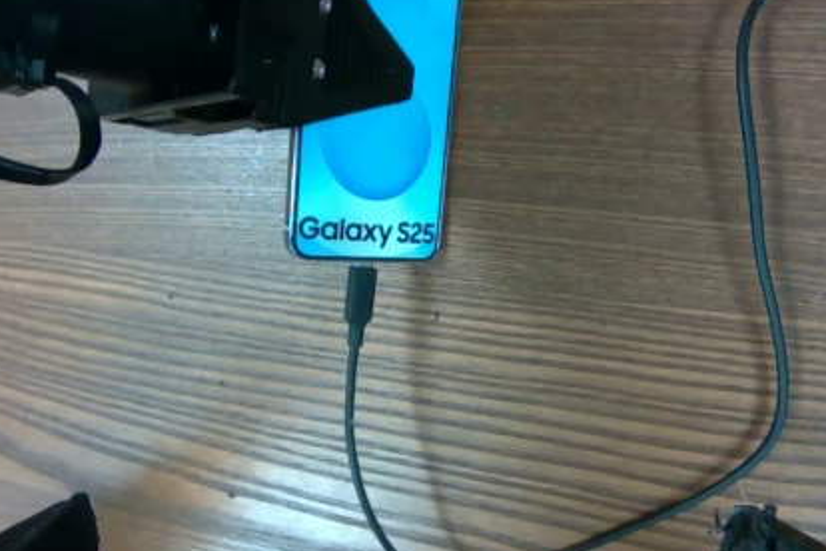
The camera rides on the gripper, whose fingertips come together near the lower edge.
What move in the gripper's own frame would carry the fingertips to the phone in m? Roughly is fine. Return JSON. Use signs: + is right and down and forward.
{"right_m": -0.02, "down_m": -0.01, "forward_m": 0.21}
